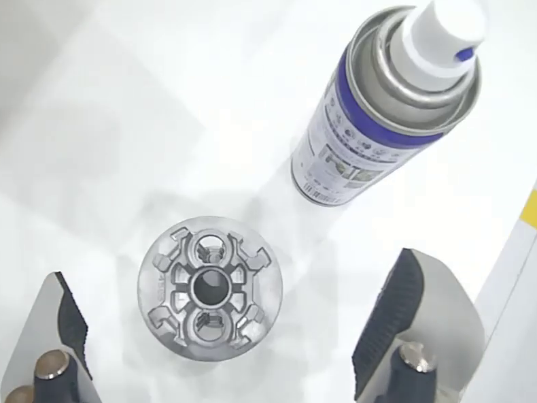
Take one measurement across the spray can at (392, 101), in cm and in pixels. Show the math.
Real size ≈ 4.2 cm
Edges: (349, 42), (426, 148)
Apparent size = √((426 − 349)² + (148 − 42)²) = 131 px
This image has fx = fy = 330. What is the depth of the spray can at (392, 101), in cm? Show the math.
Depth = focal length × real size ÷ apparent size = 330 × 4.2 ÷ 131 = 10.6 cm
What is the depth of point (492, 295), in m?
0.762
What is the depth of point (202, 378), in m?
0.179
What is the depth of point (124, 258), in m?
0.184
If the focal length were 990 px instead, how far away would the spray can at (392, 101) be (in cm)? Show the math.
Depth = focal length × real size ÷ apparent size = 990 × 4.2 ÷ 131 = 31.7 cm
